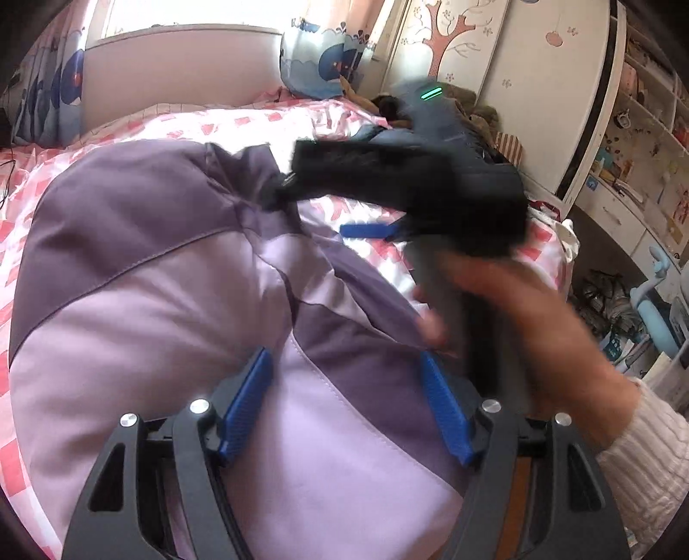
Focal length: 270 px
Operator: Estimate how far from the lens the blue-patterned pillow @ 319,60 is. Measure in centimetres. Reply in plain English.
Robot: The blue-patterned pillow @ 319,60 appears at a camera distance of 90.6 cm.
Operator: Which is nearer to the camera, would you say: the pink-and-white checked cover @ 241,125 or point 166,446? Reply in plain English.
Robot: Looking at the pink-and-white checked cover @ 241,125 and point 166,446, what sits nearer the lens is point 166,446.
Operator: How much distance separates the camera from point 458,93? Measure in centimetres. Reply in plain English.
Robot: The estimated depth of point 458,93 from the camera is 93.3 cm.
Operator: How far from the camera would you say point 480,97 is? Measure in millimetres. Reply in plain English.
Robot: Looking through the camera, point 480,97 is about 965 mm away.
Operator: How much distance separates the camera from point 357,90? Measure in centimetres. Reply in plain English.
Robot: Point 357,90 is at a depth of 116.5 cm.
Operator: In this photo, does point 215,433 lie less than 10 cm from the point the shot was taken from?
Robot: yes
